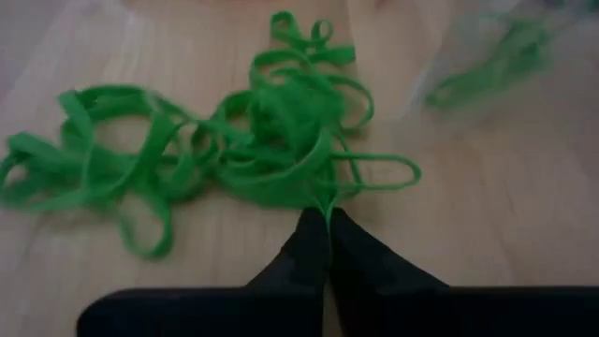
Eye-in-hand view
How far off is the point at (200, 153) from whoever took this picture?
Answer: 11.5 cm
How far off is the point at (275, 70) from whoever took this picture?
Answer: 14.4 cm
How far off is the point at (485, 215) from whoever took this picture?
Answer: 10.9 cm
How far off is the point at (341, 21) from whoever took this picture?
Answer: 16.4 cm
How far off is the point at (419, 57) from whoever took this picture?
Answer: 14.9 cm
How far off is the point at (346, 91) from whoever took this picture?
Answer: 13.9 cm
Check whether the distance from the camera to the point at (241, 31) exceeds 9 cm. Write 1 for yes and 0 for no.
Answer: 1
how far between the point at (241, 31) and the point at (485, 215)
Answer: 14.4 cm
